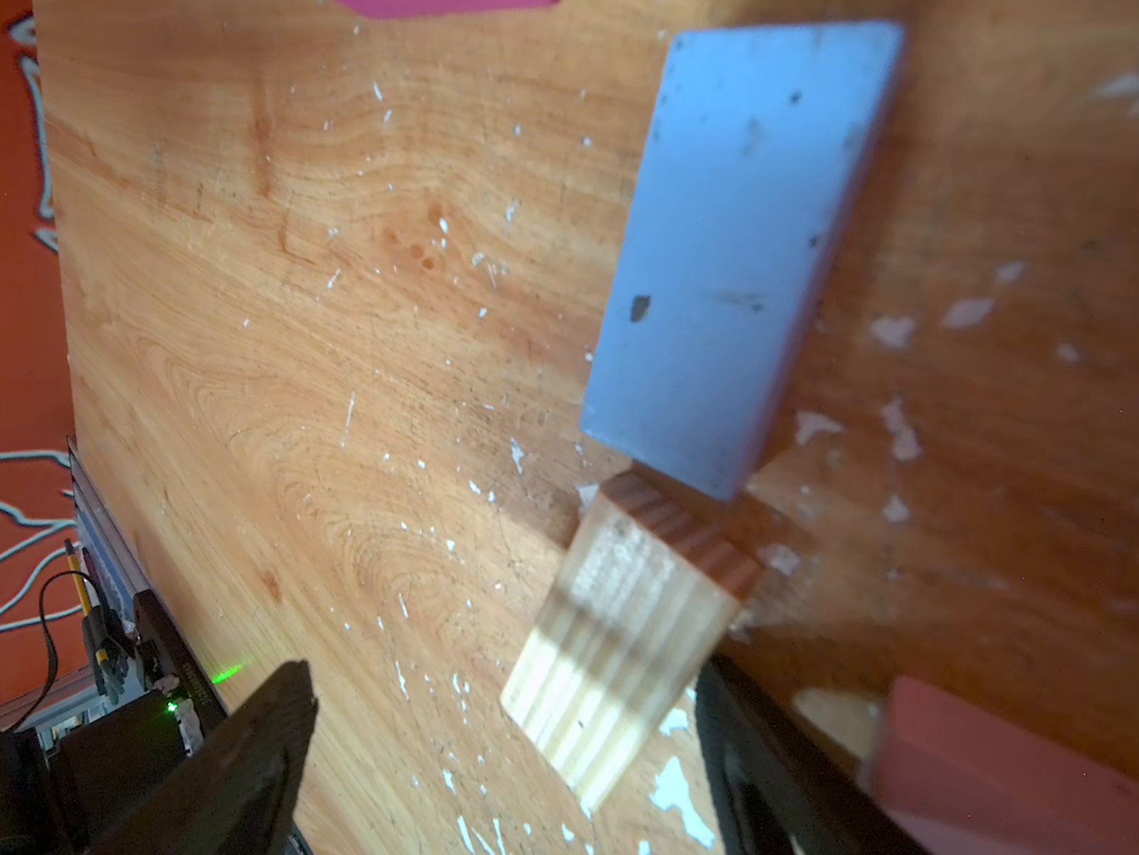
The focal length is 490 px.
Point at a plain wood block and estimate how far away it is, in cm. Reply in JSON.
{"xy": [651, 589], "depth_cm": 8.4}
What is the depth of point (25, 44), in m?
0.365
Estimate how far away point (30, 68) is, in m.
0.373
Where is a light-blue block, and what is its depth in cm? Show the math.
Location: (773, 97)
Edges: (630, 211), (827, 267)
Span in pixels = sqrt((827 - 630)**2 + (267 - 211)**2) = 205 px
Physical span ~ 2.9 cm
Distance from the camera = focal length * physical span / span in pixels = 490 * 2.9 / 205 = 6.9 cm
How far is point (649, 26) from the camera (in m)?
0.088
